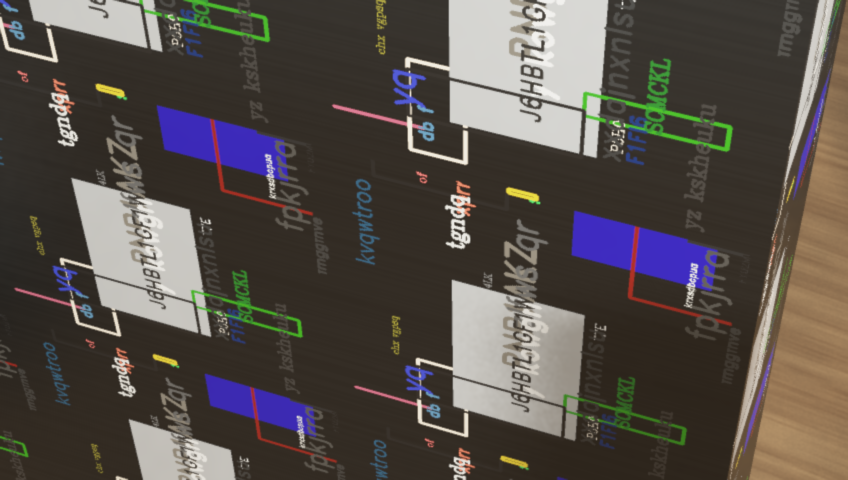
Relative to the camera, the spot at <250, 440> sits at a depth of 37.1 centimetres.
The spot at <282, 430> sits 36.3 centimetres from the camera.
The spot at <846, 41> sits 62.0 centimetres from the camera.
